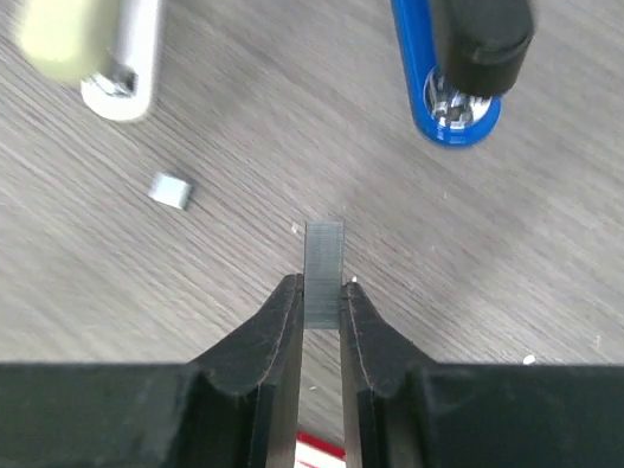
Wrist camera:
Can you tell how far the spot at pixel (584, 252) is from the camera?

roughly 7.5 inches

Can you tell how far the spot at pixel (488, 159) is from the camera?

roughly 7.8 inches

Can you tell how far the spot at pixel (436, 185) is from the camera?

roughly 7.9 inches

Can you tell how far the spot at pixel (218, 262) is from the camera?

roughly 8.2 inches

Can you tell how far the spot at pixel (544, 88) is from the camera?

roughly 7.8 inches

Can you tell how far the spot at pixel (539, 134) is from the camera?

roughly 7.7 inches

